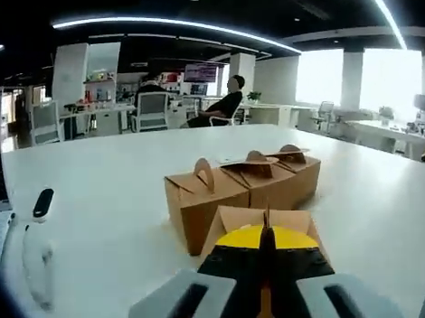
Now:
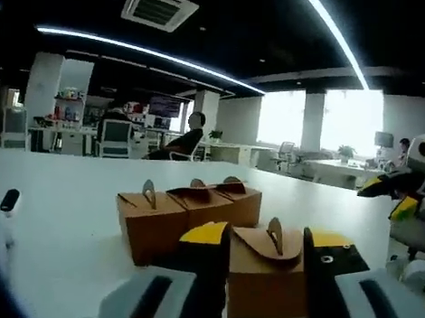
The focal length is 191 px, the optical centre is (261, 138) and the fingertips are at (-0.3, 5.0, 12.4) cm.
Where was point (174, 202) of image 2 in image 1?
[233, 181]
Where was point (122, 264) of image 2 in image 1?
[175, 253]
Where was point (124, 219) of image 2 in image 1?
[178, 207]
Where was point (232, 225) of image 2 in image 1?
[289, 208]
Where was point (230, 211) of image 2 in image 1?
[292, 184]
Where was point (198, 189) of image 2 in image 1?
[259, 164]
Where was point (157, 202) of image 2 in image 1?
[215, 185]
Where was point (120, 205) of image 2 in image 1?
[169, 189]
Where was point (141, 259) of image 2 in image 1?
[197, 249]
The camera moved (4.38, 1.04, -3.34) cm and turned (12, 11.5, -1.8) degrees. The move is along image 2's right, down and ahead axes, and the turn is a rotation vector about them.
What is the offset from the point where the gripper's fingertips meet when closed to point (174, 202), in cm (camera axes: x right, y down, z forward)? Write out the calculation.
Same point in image 1: (233, 181)
Lens distortion: too large to triangulate
Estimated depth ≈ 27.3 cm
Right of the camera ≈ -13.9 cm
Down from the camera ≈ 10.3 cm
From the fingertips = (right, down, depth) − fingertips = (-13.9, 10.3, 27.3) − (-0.3, 5.0, 12.4) = (-13.6, 5.3, 14.9) cm
Between the fingers? no
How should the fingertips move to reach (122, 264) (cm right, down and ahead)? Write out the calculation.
Same point in image 1: (175, 253)
Lens distortion: too large to triangulate
Estimated depth ≈ 17.1 cm
Right of the camera ≈ -19.7 cm
Down from the camera ≈ 17.8 cm
From the fingertips = (right, down, depth) − fingertips = (-19.7, 17.8, 17.1) − (-0.3, 5.0, 12.4) = (-19.4, 12.8, 4.7) cm
Between the fingers? no
